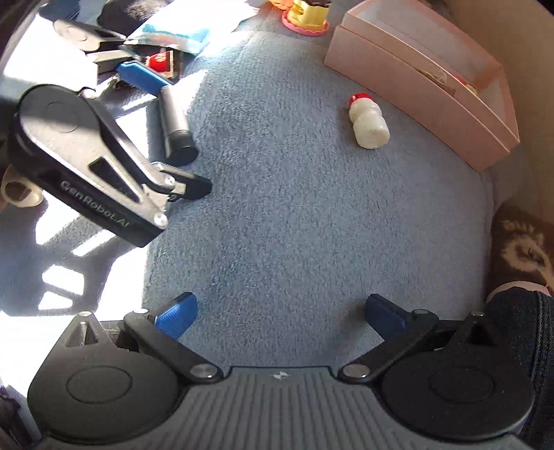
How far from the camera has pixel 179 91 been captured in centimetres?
18.6

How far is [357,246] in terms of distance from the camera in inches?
6.55

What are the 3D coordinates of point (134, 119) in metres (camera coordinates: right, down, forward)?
(-0.120, -0.095, 0.175)

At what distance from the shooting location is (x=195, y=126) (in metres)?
0.181

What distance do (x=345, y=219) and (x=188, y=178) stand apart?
4.17 inches

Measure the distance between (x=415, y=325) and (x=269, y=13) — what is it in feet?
1.169

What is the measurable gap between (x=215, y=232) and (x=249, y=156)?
6.0 cm

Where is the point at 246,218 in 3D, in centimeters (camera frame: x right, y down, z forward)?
(-2.1, -0.9, 16.6)

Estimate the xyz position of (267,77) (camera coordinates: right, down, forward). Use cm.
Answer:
(-1.1, -14.1, 20.3)

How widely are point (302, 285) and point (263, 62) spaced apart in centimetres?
20.4

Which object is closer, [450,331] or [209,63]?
[450,331]

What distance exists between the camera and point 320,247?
0.163m

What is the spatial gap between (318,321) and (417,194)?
0.424ft

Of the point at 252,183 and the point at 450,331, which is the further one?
the point at 252,183

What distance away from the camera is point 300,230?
0.165 m

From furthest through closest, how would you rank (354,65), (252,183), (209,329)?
(354,65), (252,183), (209,329)

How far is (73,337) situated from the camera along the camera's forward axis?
0.197 ft

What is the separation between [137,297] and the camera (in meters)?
0.146

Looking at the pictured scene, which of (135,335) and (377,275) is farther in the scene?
(377,275)

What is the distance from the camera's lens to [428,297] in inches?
6.50

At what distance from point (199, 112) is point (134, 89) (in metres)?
0.078

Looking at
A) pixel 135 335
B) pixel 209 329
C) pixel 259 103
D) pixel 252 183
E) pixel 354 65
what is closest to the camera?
pixel 135 335

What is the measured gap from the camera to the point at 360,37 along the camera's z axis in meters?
0.187
